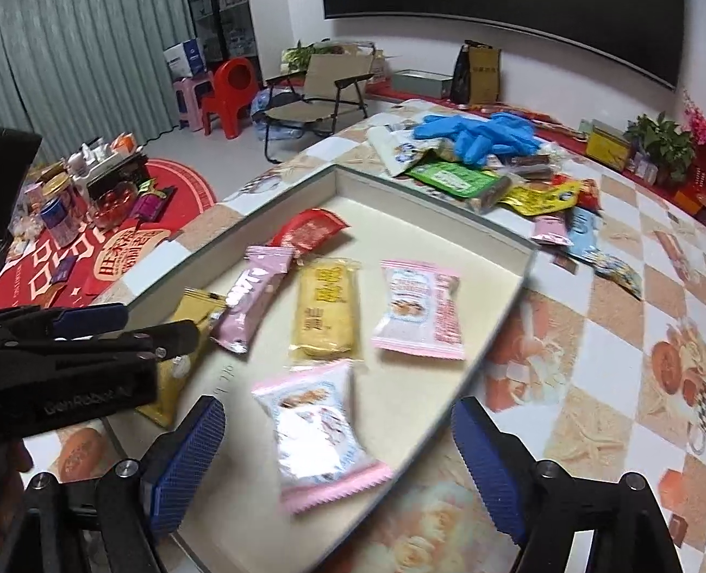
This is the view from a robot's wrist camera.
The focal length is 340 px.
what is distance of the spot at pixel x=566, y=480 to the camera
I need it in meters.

The depth is 0.063 meters.

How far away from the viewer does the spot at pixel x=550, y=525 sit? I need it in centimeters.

About 5.0 centimeters from the camera.

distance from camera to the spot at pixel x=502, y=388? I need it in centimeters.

Roughly 18.4 centimeters from the viewpoint.

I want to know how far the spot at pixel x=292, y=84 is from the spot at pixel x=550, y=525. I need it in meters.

About 2.066 meters.

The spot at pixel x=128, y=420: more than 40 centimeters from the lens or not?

no

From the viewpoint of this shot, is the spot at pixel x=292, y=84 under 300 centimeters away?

yes

